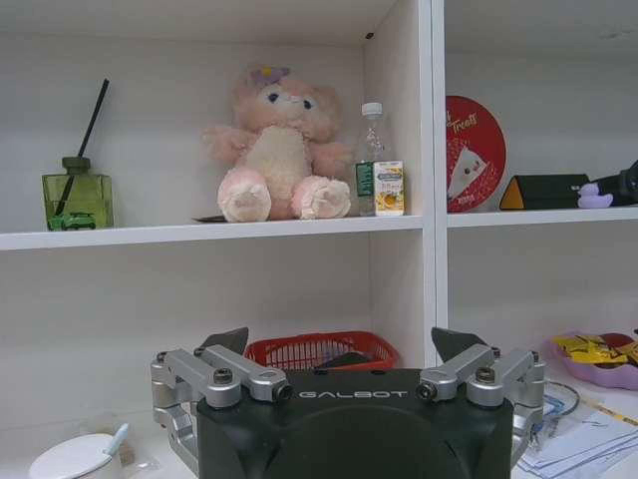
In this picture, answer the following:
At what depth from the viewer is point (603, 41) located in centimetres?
76.0

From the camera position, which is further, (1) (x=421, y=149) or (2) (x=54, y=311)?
(2) (x=54, y=311)

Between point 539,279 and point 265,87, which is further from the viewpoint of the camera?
point 539,279

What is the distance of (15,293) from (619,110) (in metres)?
1.282

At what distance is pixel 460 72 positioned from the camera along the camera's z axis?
31.33 inches

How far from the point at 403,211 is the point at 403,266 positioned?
10.0 cm

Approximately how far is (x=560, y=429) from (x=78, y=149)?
90.0 cm

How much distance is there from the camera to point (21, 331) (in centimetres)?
67.1

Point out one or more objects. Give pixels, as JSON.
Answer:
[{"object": "red mesh basket", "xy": [319, 351]}]

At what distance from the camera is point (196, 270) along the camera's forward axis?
2.371 ft

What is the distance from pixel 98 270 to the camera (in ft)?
2.259

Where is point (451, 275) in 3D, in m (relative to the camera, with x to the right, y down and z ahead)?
(0.274, 0.066, 0.825)

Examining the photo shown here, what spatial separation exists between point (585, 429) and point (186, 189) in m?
0.756

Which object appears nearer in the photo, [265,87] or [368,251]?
[265,87]

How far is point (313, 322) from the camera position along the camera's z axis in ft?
2.549

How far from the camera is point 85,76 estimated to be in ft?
2.165

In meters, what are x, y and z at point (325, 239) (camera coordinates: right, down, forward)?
(0.009, -0.009, 0.769)

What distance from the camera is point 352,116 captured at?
75.7 centimetres
